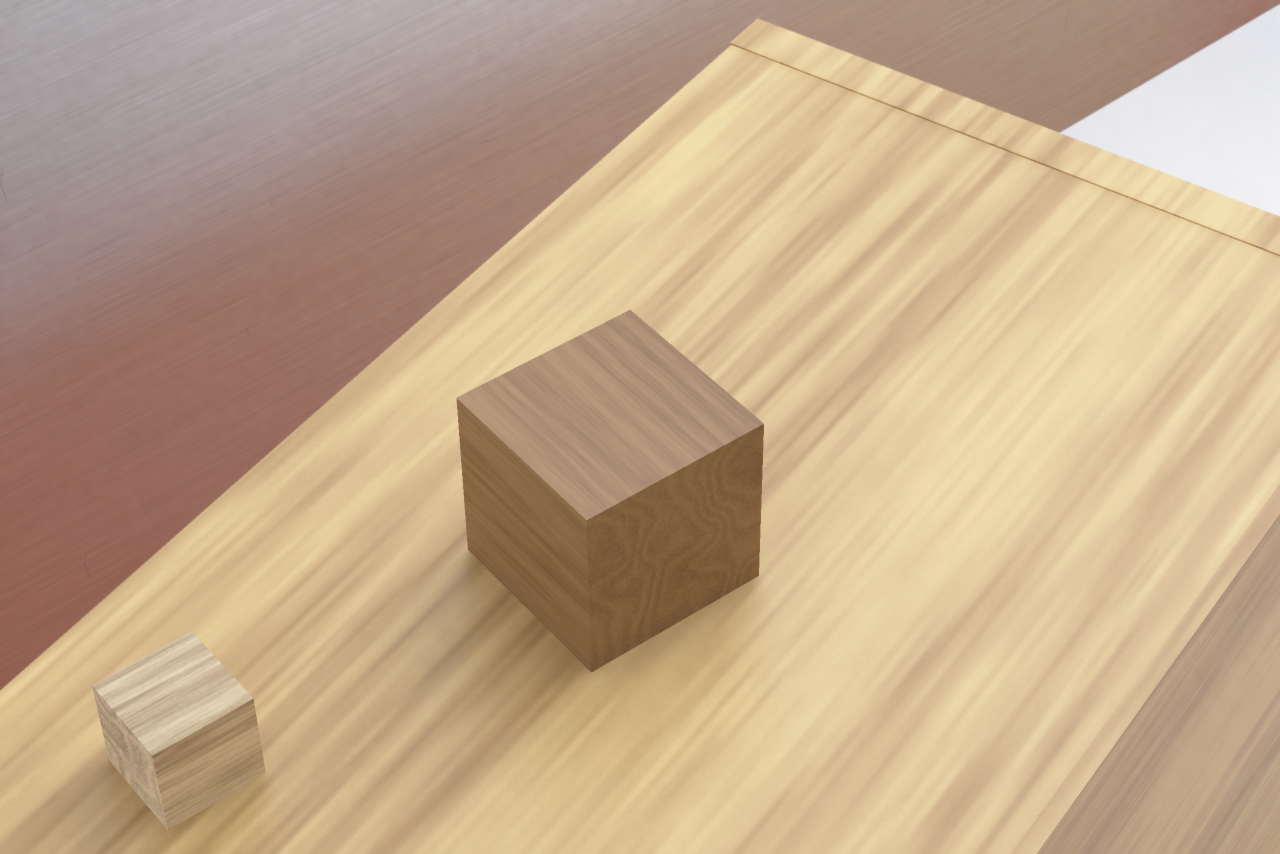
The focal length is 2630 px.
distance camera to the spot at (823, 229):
64 centimeters.
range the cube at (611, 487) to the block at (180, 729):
9 centimeters.
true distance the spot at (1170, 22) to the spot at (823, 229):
88 centimeters.
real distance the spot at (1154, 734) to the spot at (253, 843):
19 centimeters.
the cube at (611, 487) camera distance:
52 centimeters.
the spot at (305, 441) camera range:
59 centimeters.
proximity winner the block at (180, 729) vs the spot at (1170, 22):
The block at (180, 729).
